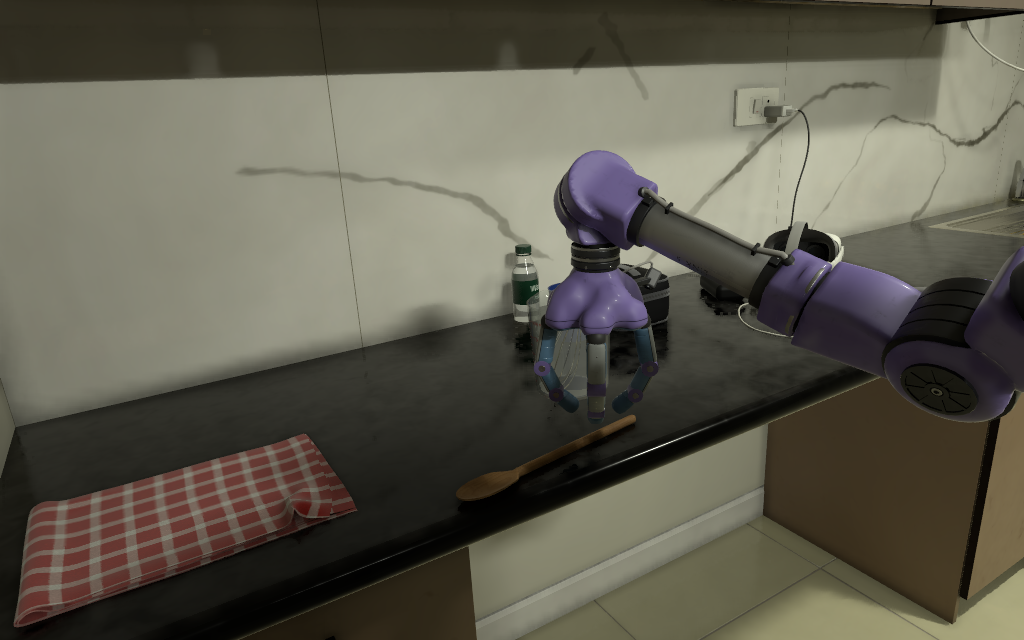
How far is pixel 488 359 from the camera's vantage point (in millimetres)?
1195

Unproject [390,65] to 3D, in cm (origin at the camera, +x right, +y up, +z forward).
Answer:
(-21.9, 45.9, 119.6)

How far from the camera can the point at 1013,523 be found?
1.65 metres

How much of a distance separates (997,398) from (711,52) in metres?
1.26

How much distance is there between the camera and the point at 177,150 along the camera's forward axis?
105.6cm

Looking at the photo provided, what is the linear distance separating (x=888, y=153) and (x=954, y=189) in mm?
442

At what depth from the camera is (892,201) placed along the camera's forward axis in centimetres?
210.2

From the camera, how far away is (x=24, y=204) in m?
0.97

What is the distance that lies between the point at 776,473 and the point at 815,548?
0.23m

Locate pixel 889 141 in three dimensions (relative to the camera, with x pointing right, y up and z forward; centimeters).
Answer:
(114.9, 54.3, 201.9)

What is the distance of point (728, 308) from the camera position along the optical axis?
140.1 centimetres

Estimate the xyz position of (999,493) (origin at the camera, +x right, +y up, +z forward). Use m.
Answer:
(1.147, -0.408, 1.561)

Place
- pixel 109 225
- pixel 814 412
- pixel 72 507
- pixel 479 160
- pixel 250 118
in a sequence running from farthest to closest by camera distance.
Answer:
pixel 814 412, pixel 479 160, pixel 250 118, pixel 109 225, pixel 72 507

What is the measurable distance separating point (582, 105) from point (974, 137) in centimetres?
166.0

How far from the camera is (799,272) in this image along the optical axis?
25.40 inches

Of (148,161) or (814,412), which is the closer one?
(148,161)

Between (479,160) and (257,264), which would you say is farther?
(479,160)

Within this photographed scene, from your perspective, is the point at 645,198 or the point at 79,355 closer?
the point at 645,198

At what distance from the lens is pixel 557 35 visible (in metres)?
1.35

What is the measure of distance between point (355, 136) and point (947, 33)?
1.91 meters

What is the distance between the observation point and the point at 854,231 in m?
2.04

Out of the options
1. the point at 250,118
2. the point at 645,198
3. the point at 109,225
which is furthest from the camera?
the point at 250,118

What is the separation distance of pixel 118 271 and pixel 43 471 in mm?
324
